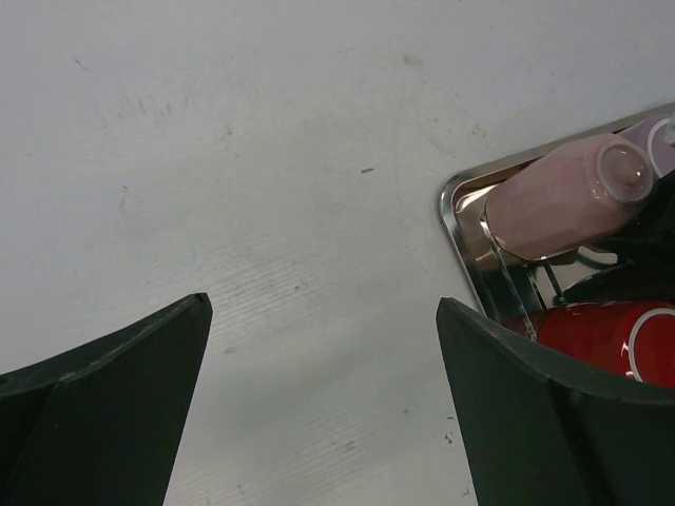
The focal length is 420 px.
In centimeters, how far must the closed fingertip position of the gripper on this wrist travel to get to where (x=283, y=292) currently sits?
18.9

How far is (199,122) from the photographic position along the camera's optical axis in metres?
0.35

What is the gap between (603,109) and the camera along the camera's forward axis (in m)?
0.44

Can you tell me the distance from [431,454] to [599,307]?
181 mm

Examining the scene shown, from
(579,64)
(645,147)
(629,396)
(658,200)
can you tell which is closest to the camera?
(629,396)

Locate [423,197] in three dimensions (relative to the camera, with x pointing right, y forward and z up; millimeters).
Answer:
(80, 376, 55)

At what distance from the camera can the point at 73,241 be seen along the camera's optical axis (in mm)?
311

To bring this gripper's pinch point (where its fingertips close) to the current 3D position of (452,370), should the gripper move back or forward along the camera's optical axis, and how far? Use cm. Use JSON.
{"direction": "back", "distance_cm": 2.0}

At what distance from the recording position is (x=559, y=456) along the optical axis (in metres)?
0.07

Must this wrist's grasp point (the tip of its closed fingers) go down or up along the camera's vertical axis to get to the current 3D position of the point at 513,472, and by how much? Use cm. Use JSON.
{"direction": "down", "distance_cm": 2.8}

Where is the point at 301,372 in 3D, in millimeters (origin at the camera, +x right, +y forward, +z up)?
(-27, 325, -90)

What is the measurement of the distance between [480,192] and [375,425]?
0.23 meters

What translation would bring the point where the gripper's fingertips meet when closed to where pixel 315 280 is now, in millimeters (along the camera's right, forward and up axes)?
(-11, 192, -2)

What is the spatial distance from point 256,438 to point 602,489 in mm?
285

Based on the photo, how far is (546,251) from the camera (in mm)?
350

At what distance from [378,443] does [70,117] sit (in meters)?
0.36

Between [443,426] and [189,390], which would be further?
[443,426]

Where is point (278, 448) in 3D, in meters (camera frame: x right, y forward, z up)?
(-0.042, 0.310, -0.143)

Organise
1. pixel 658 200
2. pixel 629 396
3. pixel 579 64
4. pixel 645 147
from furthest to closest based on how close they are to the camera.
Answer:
pixel 579 64 → pixel 645 147 → pixel 658 200 → pixel 629 396

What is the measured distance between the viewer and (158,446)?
11.0 centimetres

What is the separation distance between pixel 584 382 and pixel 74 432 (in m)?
0.09

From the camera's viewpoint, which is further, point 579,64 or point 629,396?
point 579,64

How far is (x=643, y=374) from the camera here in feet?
0.94

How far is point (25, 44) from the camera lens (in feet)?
1.09

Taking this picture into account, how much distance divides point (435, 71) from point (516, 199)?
0.521 feet

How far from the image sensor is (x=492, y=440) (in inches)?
3.84
